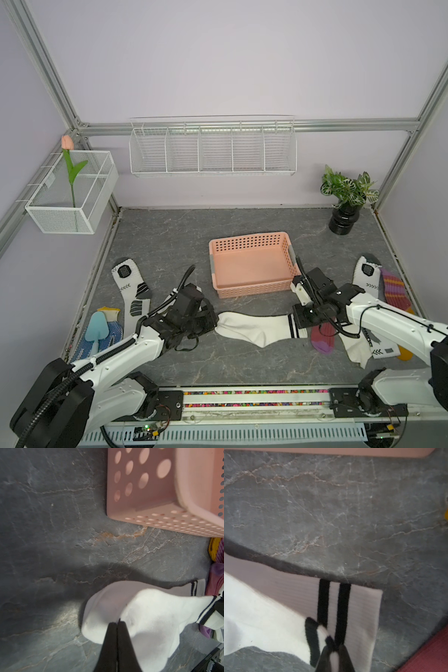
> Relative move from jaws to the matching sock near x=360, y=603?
right: 2.2 centimetres, up: 1.1 centimetres, forward: 3.7 centimetres
